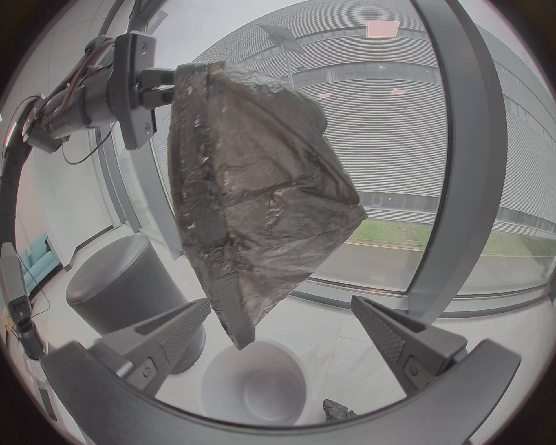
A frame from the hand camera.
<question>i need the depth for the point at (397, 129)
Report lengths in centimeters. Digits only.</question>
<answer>28.5</answer>
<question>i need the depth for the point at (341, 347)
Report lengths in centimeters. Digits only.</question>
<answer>39.7</answer>
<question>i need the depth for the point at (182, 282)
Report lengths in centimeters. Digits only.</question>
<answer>78.0</answer>
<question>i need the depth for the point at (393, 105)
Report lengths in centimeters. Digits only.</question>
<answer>25.9</answer>
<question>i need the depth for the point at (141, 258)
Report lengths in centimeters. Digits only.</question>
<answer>29.2</answer>
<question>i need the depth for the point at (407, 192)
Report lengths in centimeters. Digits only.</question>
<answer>34.2</answer>
